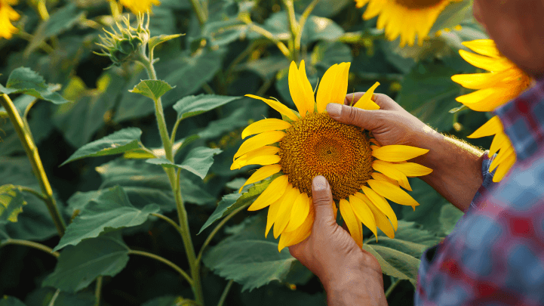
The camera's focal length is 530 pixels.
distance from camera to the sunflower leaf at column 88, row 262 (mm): 691
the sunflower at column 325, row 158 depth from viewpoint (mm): 566
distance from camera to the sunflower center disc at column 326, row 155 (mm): 565
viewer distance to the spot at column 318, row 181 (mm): 551
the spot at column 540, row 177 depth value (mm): 338
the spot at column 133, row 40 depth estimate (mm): 573
